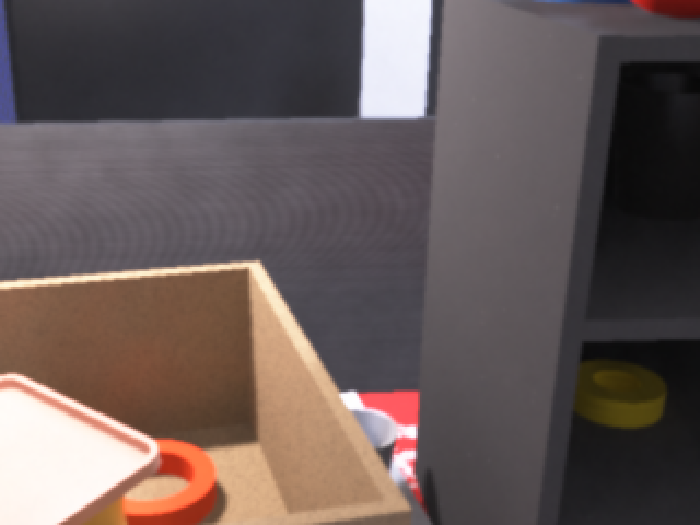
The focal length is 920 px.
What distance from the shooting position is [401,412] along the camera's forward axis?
37.47 inches

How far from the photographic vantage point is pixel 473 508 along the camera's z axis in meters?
0.64

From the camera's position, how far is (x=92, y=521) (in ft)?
2.06

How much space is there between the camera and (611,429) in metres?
0.64
